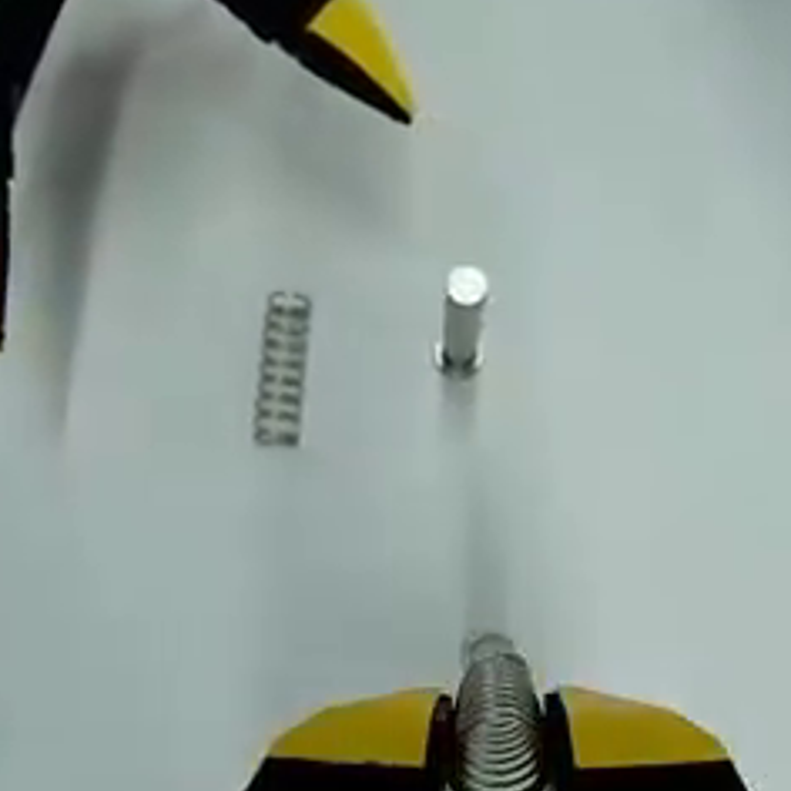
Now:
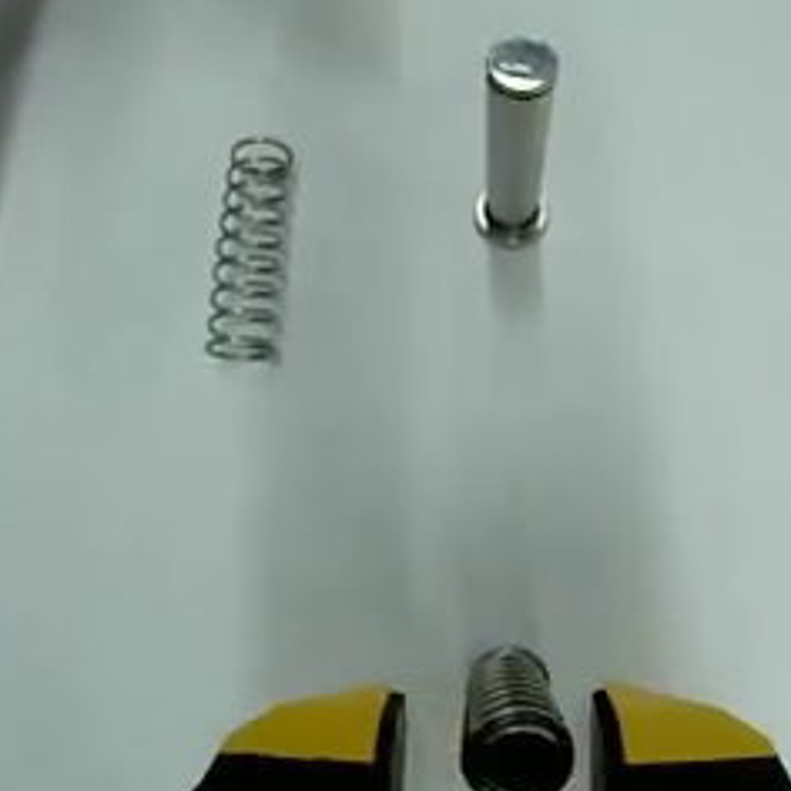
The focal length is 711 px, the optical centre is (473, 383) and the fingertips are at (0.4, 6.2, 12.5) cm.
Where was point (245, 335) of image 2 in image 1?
[279, 429]
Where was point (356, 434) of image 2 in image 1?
[358, 505]
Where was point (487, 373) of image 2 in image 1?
[449, 469]
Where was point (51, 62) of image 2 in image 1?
[123, 190]
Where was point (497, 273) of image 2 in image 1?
[448, 397]
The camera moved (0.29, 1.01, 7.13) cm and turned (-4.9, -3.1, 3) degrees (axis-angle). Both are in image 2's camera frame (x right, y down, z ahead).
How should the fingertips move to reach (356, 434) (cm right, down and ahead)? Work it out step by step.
In image 1: (358, 505)
Lens distortion: small
Without the rotation = (358, 505) rotated by (4.9, 3.1, -3) degrees = (403, 447)
Shift in x = 403 − 356 = 47 px
Pixels from centre = 403 − 473 = -70 px
Depth = (focal length × move right − pixels from centre × move ahead) ÷ shift = (711 × 0.29 − (-70) × 7.13) ÷ 47 = (206.19 − (-499.1)) ÷ 47 = 705.29 ÷ 47 = 15.0 cm
Right of the camera = (x − centre x) × depth ÷ focal length = (356 − 473) × 15.0 ÷ 711 = -2.5 cm
Down from the camera = (y − centre y) × depth ÷ focal length = (434 − 383) × 15.0 ÷ 711 = 1.1 cm
Offset = (right, down, depth) − fingertips = (-2.5, 1.1, 15.0) − (0.4, 6.2, 12.5) = (-2.9, -5.1, 2.5) cm
Between the fingers? no
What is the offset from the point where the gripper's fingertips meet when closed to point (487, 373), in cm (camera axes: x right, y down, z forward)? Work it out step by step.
In image 1: (449, 469)
Lens distortion: small
Without the rotation = (449, 469) rotated by (4.9, 3.1, -3) degrees = (490, 408)
Shift in y = 408 − 373 = 35 px
Pixels from centre = 408 − 383 = 25 px
Depth = (focal length × move down − pixels from centre × move ahead) ÷ shift = (711 × 1.01 − 25 × 7.13) ÷ 35 = (718.11 − 178.25) ÷ 35 = 539.86 ÷ 35 = 15.4 cm
Right of the camera = (x − centre x) × depth ÷ focal length = (487 − 473) × 15.4 ÷ 711 = 0.3 cm
Down from the camera = (y − centre y) × depth ÷ focal length = (373 − 383) × 15.4 ÷ 711 = -0.2 cm
Offset = (right, down, depth) − fingertips = (0.3, -0.2, 15.4) − (0.4, 6.2, 12.5) = (-0.1, -6.4, 2.9) cm
Between the fingers? no
